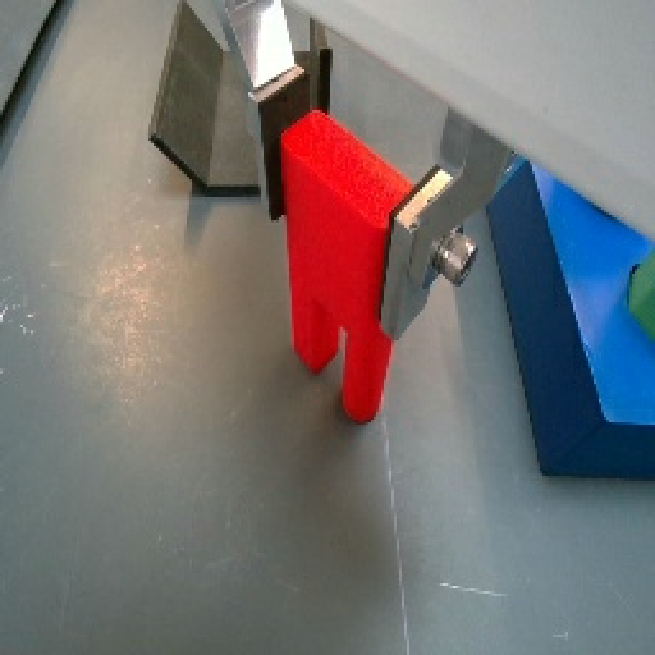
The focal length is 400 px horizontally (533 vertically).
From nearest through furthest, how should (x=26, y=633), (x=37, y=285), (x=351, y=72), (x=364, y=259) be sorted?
(x=364, y=259), (x=26, y=633), (x=37, y=285), (x=351, y=72)

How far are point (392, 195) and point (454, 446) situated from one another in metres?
0.112

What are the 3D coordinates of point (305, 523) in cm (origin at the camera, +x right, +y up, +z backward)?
(-0.6, -6.7, -18.1)

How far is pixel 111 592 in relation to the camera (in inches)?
6.56

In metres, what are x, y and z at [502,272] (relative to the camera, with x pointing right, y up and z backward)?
(0.112, 0.025, -0.242)

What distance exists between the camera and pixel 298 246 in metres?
0.169

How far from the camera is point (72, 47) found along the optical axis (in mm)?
329

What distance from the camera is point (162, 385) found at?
0.207 meters

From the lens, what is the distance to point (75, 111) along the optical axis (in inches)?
11.64

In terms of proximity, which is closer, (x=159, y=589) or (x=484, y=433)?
(x=159, y=589)

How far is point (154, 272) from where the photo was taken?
0.237m

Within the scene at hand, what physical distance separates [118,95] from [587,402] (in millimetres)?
339

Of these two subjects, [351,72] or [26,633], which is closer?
[26,633]

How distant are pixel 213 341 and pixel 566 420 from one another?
0.575 feet

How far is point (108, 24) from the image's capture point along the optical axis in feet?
1.134

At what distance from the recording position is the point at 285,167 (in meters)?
0.150

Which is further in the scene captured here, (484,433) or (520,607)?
(484,433)

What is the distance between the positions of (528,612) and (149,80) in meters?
0.358

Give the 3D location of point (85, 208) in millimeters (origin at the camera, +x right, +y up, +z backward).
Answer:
(-151, 58, -255)

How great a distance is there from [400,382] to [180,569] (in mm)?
125

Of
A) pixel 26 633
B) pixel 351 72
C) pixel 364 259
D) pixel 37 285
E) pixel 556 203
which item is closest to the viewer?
pixel 364 259

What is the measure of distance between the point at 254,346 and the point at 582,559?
0.572ft

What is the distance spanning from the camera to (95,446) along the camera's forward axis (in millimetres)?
192
